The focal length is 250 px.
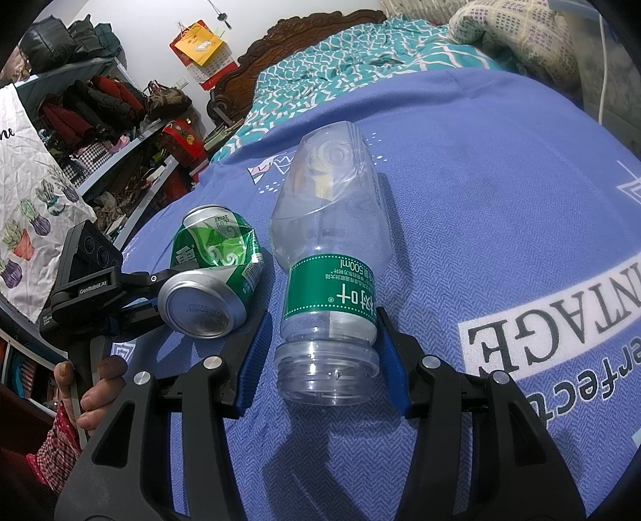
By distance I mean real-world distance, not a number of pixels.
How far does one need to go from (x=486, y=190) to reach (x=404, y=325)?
0.387ft

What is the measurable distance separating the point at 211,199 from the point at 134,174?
5.093 ft

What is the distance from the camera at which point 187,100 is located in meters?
1.562

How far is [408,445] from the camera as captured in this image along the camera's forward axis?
3.14 inches

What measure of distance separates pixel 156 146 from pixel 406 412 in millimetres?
2273

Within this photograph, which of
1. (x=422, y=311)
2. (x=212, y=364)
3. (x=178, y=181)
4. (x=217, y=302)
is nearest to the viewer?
(x=212, y=364)

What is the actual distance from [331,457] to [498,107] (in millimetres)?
378

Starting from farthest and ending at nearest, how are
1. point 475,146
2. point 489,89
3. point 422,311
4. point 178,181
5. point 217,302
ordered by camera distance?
point 178,181 → point 489,89 → point 475,146 → point 217,302 → point 422,311

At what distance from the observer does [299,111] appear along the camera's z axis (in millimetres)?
651

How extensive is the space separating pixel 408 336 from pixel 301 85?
1.289 metres

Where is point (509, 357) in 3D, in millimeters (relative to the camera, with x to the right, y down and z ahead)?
(86, 44, 81)

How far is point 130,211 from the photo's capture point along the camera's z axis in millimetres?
1108

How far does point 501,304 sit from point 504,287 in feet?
0.034

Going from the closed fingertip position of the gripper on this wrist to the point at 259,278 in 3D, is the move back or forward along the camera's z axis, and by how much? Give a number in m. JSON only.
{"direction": "forward", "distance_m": 0.066}

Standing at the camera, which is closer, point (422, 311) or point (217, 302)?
point (422, 311)

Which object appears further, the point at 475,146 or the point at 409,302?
the point at 475,146

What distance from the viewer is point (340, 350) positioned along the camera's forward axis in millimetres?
85

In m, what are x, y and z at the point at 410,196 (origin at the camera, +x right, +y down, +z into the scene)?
(0.071, -0.049, 0.181)

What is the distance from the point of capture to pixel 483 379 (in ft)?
0.216

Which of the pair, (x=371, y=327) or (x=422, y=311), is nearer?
(x=371, y=327)

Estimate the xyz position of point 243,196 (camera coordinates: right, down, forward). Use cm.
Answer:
(-11.3, -9.2, 34.4)

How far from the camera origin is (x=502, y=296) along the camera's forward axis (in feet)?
0.329

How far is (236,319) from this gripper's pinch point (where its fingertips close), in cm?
6.4

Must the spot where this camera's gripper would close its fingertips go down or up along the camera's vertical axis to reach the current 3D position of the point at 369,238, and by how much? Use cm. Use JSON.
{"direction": "up", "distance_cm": 4.7}

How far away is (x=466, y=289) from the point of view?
0.374 feet

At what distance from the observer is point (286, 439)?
104 mm

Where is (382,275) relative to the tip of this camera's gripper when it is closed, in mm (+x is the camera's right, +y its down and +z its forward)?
(36, -27, 16)
